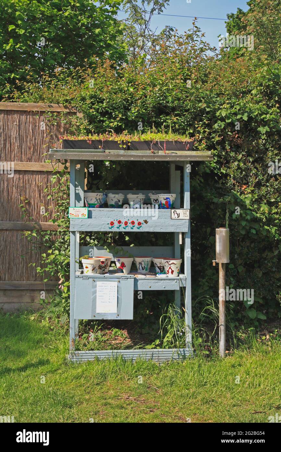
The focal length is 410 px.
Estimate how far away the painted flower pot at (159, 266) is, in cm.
393.0
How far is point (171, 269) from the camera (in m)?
3.82
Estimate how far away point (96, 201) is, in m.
3.87
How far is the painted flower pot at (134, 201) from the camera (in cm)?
386.7
